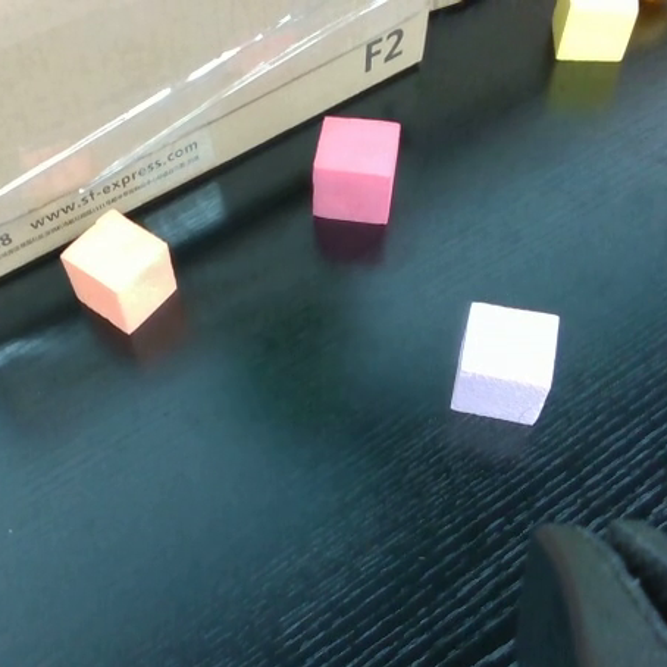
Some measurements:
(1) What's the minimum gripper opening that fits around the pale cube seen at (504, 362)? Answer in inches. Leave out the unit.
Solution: 1.5
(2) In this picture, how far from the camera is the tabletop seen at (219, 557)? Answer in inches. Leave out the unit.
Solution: 14.6
